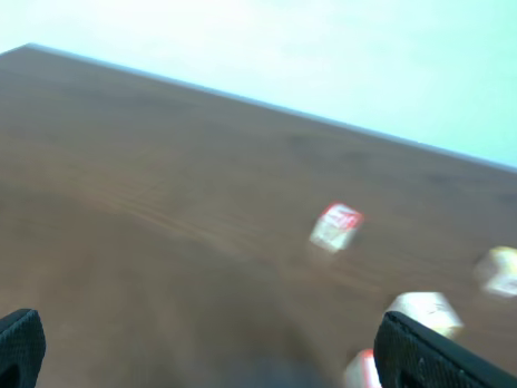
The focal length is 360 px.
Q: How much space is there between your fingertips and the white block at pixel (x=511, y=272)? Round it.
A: 36 cm
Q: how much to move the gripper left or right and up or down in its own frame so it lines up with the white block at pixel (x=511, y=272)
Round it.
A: right 28 cm, down 13 cm
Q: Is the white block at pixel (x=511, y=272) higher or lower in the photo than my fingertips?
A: higher
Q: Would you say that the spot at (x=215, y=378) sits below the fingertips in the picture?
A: yes
